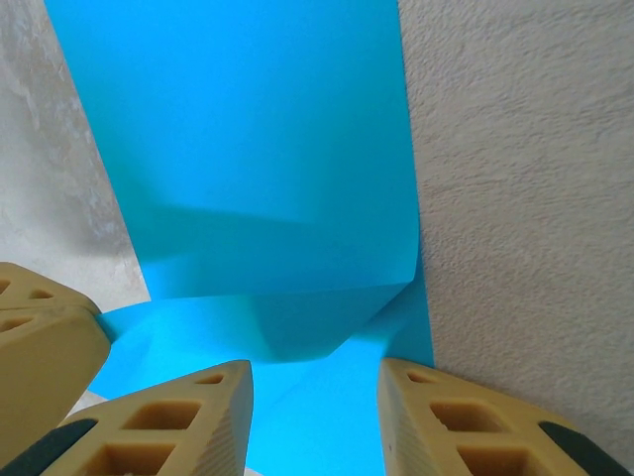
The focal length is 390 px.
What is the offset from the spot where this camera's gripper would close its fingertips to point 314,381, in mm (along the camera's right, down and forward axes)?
(-1, 6, 13)

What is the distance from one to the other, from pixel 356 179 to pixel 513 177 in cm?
2.8

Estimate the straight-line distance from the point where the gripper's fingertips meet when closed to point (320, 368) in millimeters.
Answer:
9

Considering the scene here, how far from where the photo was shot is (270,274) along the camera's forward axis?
4.00 inches

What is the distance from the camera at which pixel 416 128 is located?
68 mm

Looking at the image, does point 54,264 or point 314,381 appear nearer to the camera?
point 314,381

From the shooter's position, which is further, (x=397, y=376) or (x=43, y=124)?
(x=43, y=124)

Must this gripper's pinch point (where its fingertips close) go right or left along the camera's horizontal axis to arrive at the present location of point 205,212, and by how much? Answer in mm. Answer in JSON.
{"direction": "left", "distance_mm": 31}

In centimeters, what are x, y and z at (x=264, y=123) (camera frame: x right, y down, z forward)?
(-1.1, -2.4, 8.5)

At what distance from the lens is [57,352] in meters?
0.09

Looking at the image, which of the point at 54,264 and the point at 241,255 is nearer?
the point at 241,255

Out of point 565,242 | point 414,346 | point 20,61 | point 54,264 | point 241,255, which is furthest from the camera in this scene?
point 54,264

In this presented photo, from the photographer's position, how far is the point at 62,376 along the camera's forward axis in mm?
87

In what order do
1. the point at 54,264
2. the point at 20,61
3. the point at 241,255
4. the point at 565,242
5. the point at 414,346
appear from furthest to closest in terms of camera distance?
1. the point at 54,264
2. the point at 20,61
3. the point at 241,255
4. the point at 414,346
5. the point at 565,242

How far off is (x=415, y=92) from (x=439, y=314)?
0.141ft

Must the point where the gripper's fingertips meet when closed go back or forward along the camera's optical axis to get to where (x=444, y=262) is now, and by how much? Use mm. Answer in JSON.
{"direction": "back", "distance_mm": 20}

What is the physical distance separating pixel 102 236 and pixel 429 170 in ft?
0.42

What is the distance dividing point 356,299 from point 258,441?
80 millimetres

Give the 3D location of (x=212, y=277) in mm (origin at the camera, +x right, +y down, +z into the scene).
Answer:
(-31, 12, 117)

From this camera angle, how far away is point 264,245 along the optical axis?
0.325ft

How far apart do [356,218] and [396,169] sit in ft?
0.05

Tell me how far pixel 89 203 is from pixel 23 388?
81 millimetres

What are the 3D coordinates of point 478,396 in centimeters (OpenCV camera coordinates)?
(3.1, 3.0, 7.2)

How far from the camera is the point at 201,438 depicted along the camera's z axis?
0.195 ft

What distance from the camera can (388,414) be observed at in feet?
0.28

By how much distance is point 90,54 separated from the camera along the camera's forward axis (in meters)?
0.11

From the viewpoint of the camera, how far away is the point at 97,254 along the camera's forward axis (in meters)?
0.16
